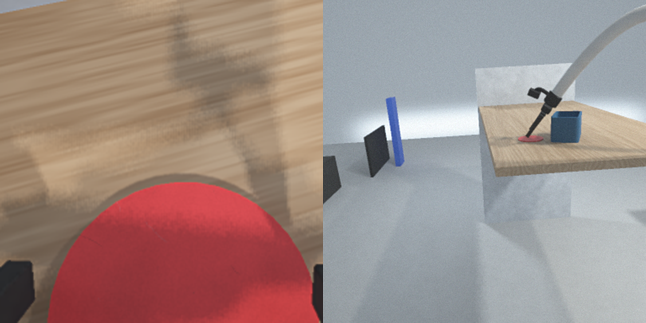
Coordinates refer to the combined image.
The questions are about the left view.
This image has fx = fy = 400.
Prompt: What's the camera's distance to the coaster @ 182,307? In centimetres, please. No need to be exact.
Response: 14 cm

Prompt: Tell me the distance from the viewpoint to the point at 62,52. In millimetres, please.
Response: 191 mm

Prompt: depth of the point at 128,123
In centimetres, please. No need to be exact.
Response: 18 cm

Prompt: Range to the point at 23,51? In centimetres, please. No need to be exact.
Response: 19 cm

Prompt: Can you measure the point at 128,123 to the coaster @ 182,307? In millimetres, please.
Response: 78 mm

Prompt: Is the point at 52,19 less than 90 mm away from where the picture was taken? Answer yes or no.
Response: no

